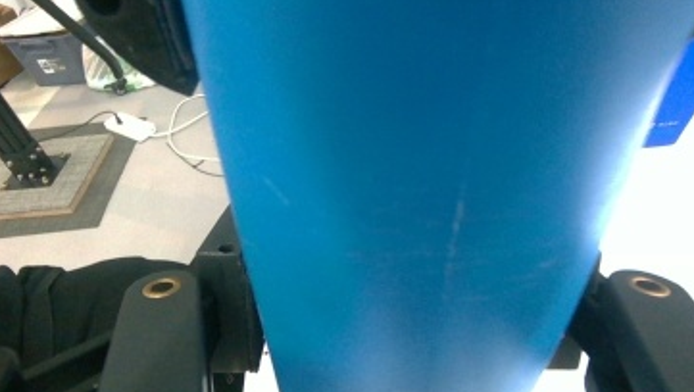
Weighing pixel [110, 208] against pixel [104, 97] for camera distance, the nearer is pixel [110, 208].
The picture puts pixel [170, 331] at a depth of 0.2 ft.
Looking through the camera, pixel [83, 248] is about 5.5 ft away.
